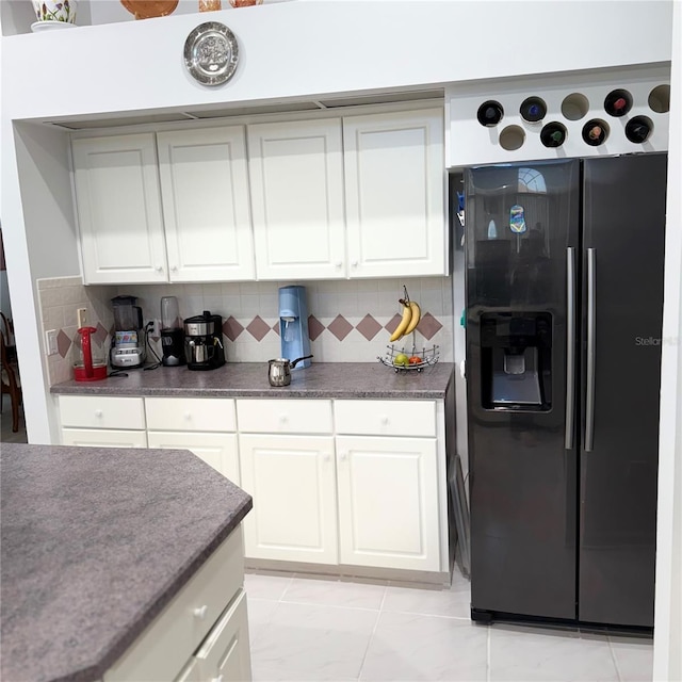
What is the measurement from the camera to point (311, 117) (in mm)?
2914

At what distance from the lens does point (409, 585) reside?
9.46 ft

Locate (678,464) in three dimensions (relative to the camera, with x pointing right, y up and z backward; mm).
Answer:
(737, -269, -1363)

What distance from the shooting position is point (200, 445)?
2.97 meters

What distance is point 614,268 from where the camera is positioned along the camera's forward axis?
2.26 metres

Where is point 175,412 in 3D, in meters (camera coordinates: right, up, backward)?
(-0.79, -0.34, -2.96)

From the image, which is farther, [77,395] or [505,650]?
[77,395]

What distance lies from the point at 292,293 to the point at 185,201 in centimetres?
69

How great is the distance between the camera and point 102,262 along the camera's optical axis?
10.7 ft

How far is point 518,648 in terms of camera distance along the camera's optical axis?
241 centimetres

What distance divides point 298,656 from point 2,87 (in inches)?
110

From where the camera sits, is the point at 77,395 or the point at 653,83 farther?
the point at 77,395

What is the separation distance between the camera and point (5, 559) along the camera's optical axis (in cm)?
125

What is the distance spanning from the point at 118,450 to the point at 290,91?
1585mm

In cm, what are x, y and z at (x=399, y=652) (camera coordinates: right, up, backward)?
(22, -121, -242)

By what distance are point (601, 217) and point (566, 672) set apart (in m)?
1.65

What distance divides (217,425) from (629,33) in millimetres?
2304

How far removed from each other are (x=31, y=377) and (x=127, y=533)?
2020 mm

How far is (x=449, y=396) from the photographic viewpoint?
3.01 meters

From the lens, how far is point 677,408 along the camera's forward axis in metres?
1.35

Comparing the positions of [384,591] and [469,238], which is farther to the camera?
[384,591]
